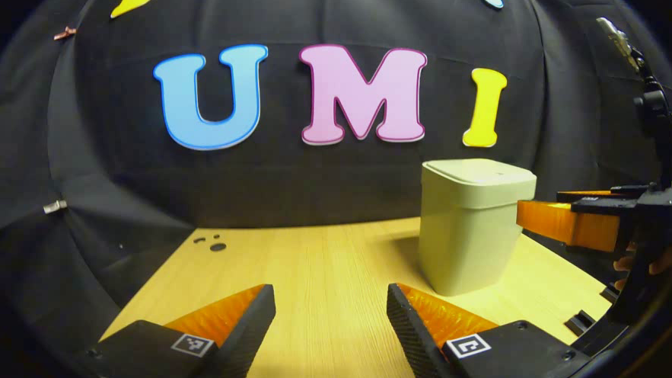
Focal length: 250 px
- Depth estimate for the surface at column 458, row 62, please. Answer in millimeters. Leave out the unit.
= 564
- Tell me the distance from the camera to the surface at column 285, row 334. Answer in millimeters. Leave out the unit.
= 364
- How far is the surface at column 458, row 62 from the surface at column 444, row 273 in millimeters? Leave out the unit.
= 649
